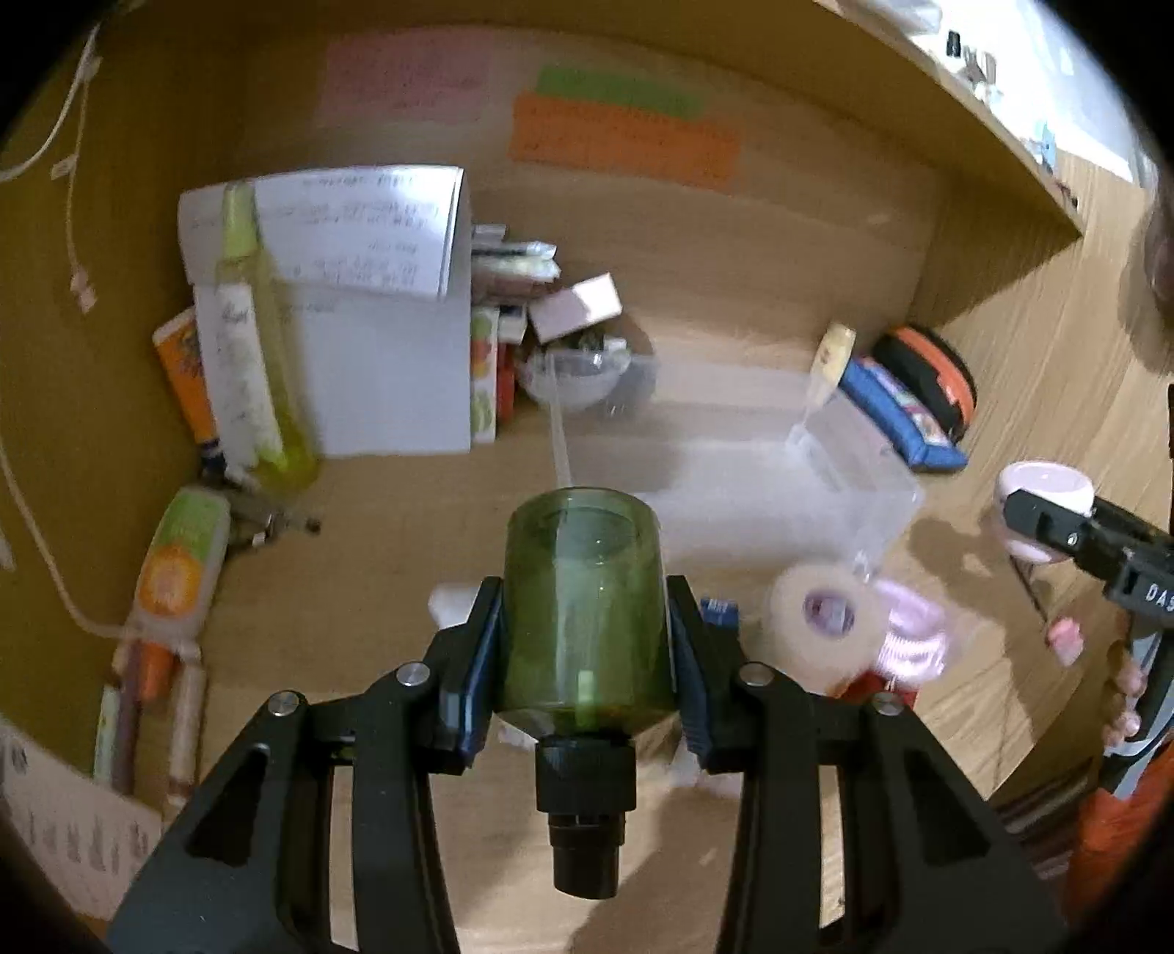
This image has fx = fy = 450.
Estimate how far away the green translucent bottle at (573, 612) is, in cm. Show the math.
True size ≈ 3.5 cm
Edge pixels: (505, 614), (665, 610)
Size in pixels = √((665 - 505)² + (614 - 610)²) = 160 px
Distance = focal length · true size / size in pixels = 450 · 3.5 / 160 = 9.8 cm
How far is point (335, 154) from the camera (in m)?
0.264
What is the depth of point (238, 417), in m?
0.253
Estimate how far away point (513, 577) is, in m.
0.101
